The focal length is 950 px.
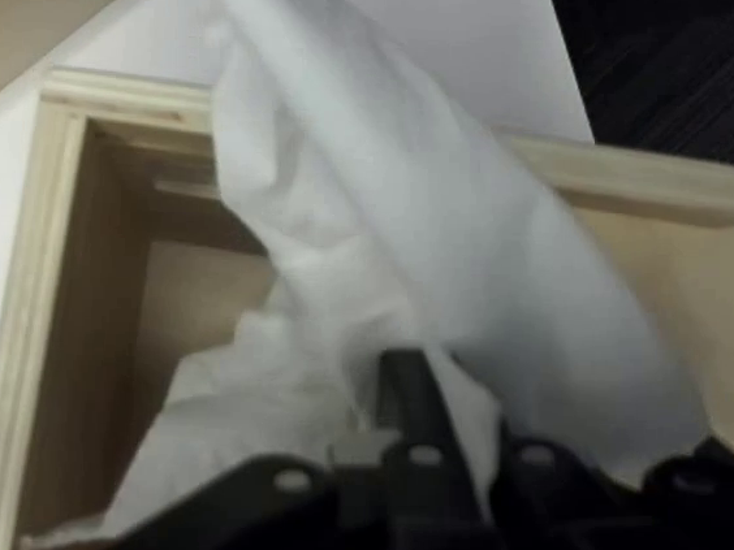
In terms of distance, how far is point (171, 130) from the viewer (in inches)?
7.57

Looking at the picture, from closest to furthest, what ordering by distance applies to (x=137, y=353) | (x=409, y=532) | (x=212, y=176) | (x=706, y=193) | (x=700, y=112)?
1. (x=409, y=532)
2. (x=706, y=193)
3. (x=212, y=176)
4. (x=137, y=353)
5. (x=700, y=112)

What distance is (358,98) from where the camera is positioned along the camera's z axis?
16.8 cm

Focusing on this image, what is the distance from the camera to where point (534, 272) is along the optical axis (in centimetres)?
16.6

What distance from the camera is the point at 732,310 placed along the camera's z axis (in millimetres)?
203

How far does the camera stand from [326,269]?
17.8cm

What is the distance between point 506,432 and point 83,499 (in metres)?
0.144

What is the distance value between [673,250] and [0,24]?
0.676 feet

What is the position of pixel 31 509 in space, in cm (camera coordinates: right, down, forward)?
(-6.9, 4.8, 18.7)

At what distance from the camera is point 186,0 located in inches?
13.16

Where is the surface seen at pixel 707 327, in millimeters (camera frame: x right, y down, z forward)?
(67, 11, 202)

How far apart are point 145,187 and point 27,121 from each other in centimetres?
10.2

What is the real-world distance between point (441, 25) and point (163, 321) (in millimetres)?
143

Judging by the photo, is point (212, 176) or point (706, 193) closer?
point (706, 193)

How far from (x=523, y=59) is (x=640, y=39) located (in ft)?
2.930

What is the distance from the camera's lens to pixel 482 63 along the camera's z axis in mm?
346

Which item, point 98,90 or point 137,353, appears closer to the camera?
point 98,90

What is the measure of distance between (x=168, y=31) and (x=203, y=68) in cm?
1.8

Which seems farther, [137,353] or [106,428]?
[137,353]

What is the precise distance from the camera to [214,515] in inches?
4.35

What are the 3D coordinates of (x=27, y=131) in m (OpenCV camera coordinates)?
(-0.117, -0.050, 0.321)

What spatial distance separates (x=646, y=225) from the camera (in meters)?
0.203

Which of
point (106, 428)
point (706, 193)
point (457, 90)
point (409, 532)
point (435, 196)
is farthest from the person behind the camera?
point (457, 90)
